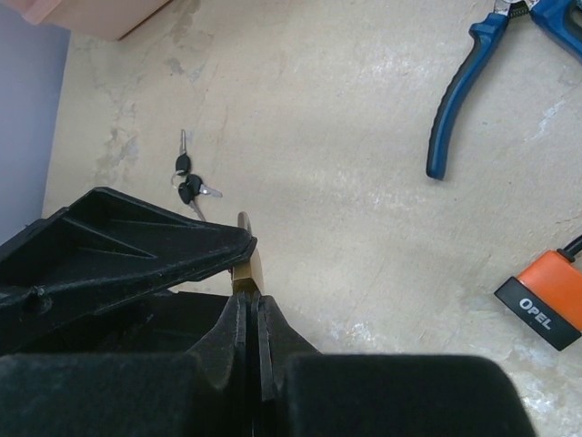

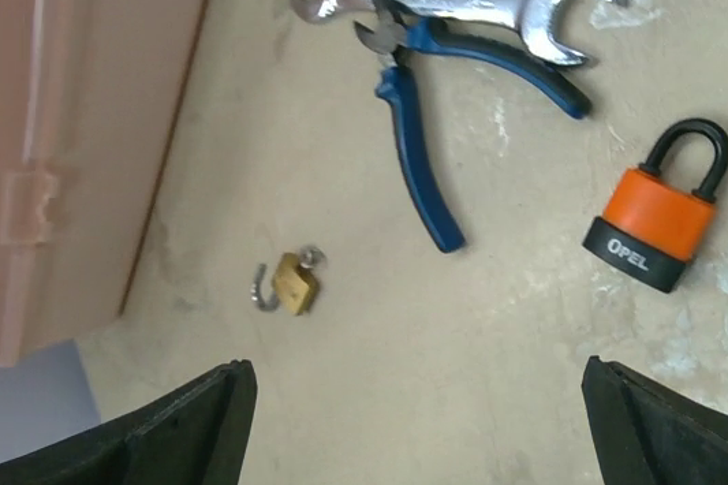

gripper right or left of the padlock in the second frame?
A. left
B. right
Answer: A
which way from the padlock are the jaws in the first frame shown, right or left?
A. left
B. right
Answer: A
